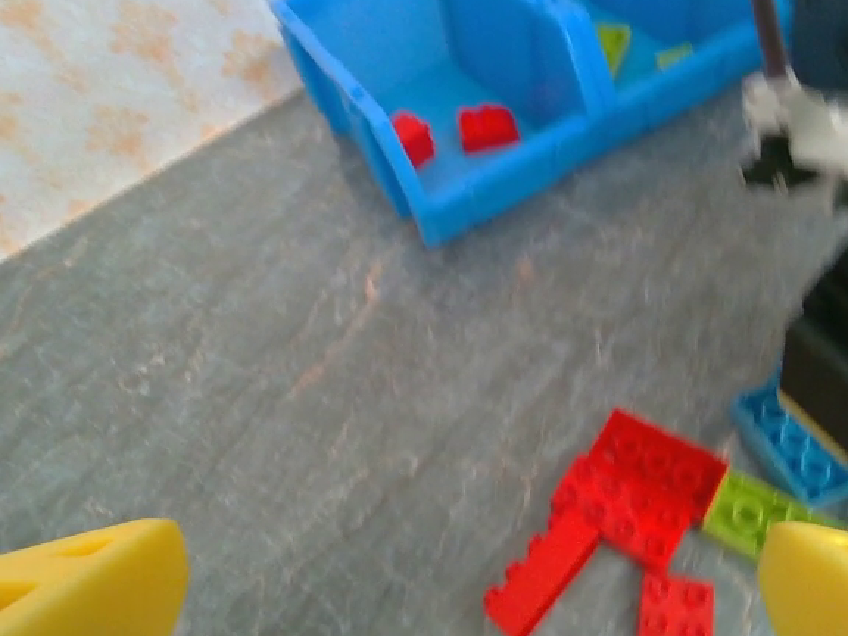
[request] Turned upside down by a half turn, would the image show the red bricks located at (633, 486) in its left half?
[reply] yes
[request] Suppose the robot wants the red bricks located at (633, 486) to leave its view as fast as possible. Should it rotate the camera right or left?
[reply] left
